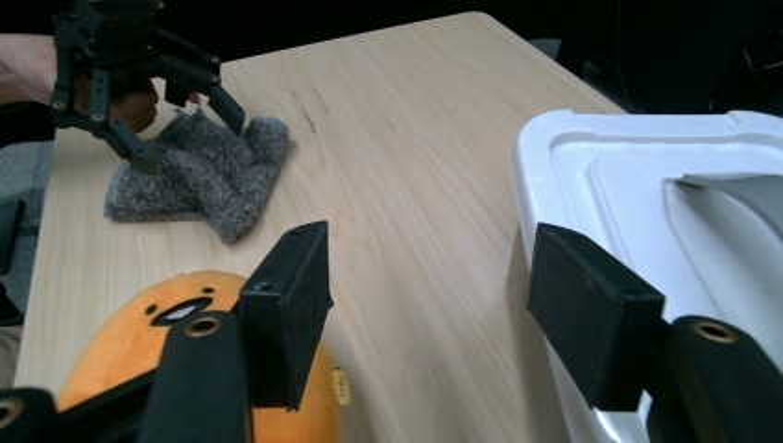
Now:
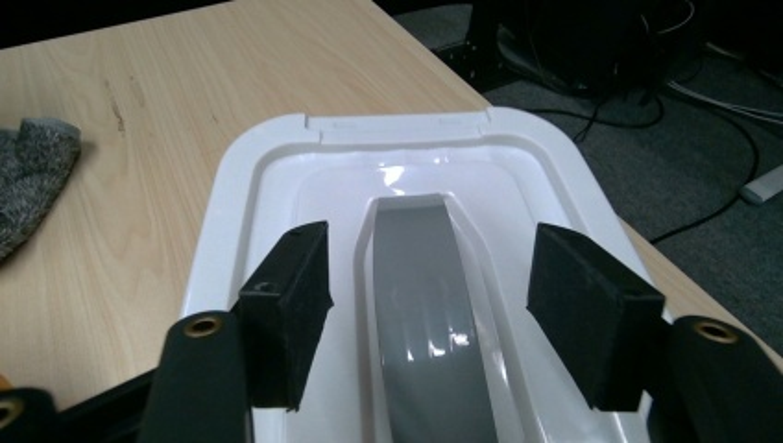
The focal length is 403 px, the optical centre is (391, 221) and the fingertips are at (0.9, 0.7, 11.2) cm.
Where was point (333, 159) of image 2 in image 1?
[606, 147]
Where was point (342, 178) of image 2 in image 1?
[622, 161]
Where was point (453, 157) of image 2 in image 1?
[710, 151]
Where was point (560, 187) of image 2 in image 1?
out of view
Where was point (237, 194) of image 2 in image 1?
[545, 167]
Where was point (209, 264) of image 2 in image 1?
[547, 216]
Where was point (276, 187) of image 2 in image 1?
[564, 166]
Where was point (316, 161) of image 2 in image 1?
[591, 148]
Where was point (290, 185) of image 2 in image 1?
[577, 166]
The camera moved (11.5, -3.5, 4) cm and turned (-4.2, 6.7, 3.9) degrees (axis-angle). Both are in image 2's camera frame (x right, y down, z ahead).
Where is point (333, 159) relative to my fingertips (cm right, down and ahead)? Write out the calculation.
Match in image 1: (606, 147)
Lens distortion: small
Corrected for the turn = (606, 147) rotated by (4.2, -6.7, -3.9) degrees = (546, 108)
Parallax in x = 546 - 333 = 213 px
Pixels from centre = 546 - 391 = 155 px
Depth = (focal length · move right - pixels from centre · move ahead) / parallax = (403 · 11.5 - 155 · 4) / 213 = (4634.5 - 620) / 213 = 4014.5 / 213 = 18.8 cm
Right of the camera = (x - centre x) · depth / focal length = (333 - 391) · 18.8 / 403 = -2.7 cm
Down from the camera = (y - centre y) · depth / focal length = (159 - 221) · 18.8 / 403 = -2.9 cm
From the fingertips = (right, down, depth) - fingertips = (-2.7, -2.9, 18.8) - (0.9, 0.7, 11.2) = (-3.6, -3.6, 7.6) cm
Would closing now pinch that exact spot? no
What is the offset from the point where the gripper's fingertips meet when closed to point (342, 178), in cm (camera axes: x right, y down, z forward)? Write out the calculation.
Match in image 1: (622, 161)
Lens distortion: small
Corrected for the turn = (622, 161) rotated by (4.2, -6.7, -3.9) degrees = (561, 121)
Parallax in x = 561 - 342 = 219 px
Pixels from centre = 561 - 391 = 170 px
Depth = (focal length · move right - pixels from centre · move ahead) / parallax = (403 · 11.5 - 170 · 4) / 219 = (4634.5 - 680) / 219 = 3954.5 / 219 = 18.1 cm
Right of the camera = (x - centre x) · depth / focal length = (342 - 391) · 18.1 / 403 = -2.2 cm
Down from the camera = (y - centre y) · depth / focal length = (178 - 221) · 18.1 / 403 = -1.9 cm
From the fingertips = (right, down, depth) - fingertips = (-2.2, -1.9, 18.1) - (0.9, 0.7, 11.2) = (-3.1, -2.6, 6.9) cm
Would closing now pinch that exact spot? no
